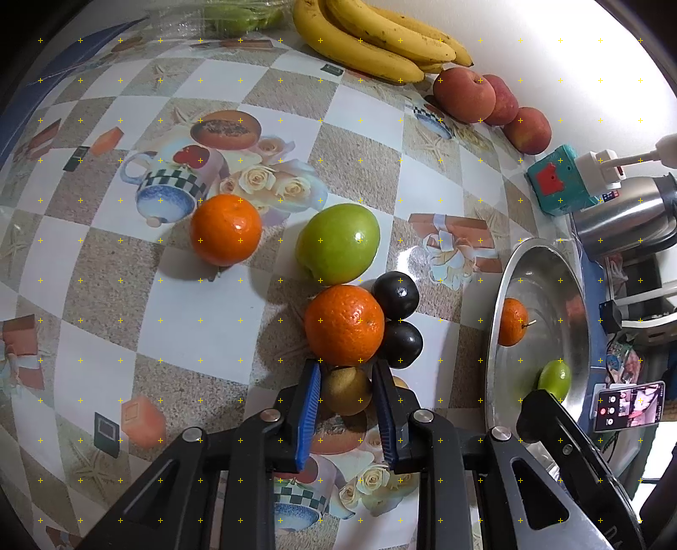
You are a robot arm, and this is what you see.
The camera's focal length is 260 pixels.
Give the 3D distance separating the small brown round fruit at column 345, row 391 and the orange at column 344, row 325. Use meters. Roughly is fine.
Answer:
0.03 m
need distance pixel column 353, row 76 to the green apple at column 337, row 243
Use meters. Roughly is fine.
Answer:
0.21 m
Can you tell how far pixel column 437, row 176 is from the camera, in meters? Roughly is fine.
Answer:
0.19 m
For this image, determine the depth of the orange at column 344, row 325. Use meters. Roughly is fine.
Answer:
0.11 m
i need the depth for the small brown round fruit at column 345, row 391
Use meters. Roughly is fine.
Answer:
0.12 m
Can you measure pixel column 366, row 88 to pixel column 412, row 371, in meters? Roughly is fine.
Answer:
0.25 m
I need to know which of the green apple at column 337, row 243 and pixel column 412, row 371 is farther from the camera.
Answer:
pixel column 412, row 371
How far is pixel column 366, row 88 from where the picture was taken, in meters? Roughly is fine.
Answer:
0.19 m
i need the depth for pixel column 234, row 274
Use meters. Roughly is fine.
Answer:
0.13 m
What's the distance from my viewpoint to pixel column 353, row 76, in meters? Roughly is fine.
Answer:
0.19 m
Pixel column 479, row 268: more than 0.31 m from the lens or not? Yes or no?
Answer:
no
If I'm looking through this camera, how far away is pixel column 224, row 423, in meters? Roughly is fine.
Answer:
0.12 m
